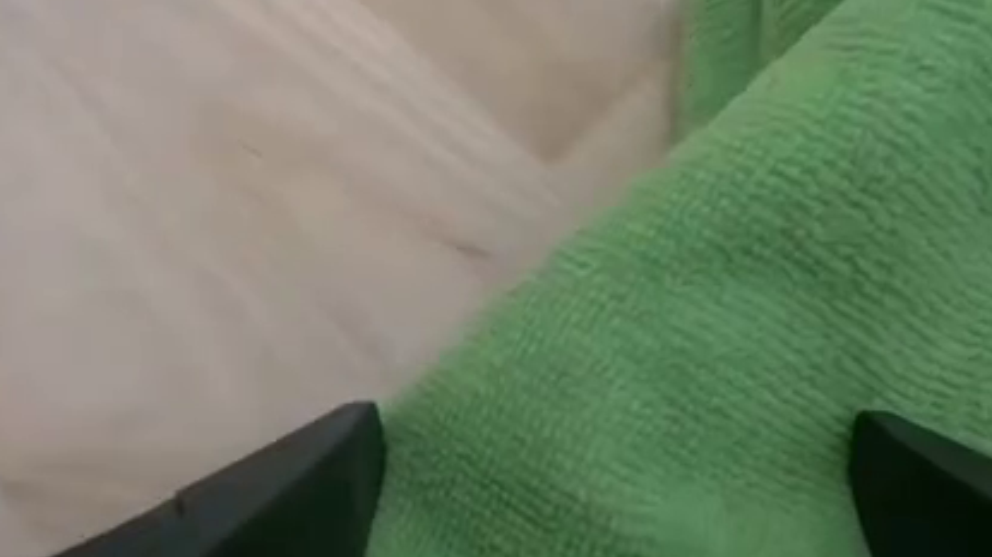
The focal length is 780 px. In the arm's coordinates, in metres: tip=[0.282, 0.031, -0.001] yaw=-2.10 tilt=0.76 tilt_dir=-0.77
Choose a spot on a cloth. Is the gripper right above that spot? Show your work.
Cloth: at (738, 418)
Where the gripper would land: (624, 433)
Offset right in the image ≈ 0.013 m
Offset up in the image ≈ 0.001 m
Image right, in the arm's axes = (cos(yaw), sin(yaw)) = (cos(-2.10), sin(-2.10)) = (-0.505, -0.863)
Image up, in the arm's axes = (-sin(yaw), cos(yaw)) = (0.863, -0.505)
Move = offset right * image right + offset up * image up = 0.013 * (-0.505, -0.863) + 0.001 * (0.863, -0.505) = (-0.006, -0.012) m
Goal = tip + move = (0.282, 0.031) + (-0.006, -0.012) = (0.276, 0.019) m
Distance to move = sqrt((-0.006)^2 + (-0.012)^2) = 0.013 m
Lined up (within 0.02 m)? 0.013 < 0.02, so yes
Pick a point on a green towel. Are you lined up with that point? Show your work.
Green towel: at (858, 226)
Where the gripper would land: (624, 433)
Offset right in the image ≈ 0.028 m
Offset up in the image ≈ 0.026 m
Image right, in the arm's axes = (cos(yaw), sin(yaw)) = (cos(-2.10), sin(-2.10)) = (-0.505, -0.863)
Image up, in the arm's axes = (-sin(yaw), cos(yaw)) = (0.863, -0.505)
Move = offset right * image right + offset up * image up = 0.028 * (-0.505, -0.863) + 0.026 * (0.863, -0.505) = (0.008, -0.037) m
Goal = tip + move = (0.282, 0.031) + (0.008, -0.037) = (0.290, -0.006) m
Distance to move = sqrt(0.008^2 + (-0.037)^2) = 0.038 m
Lined up (within 0.02 m)? 0.038 >= 0.02, so no
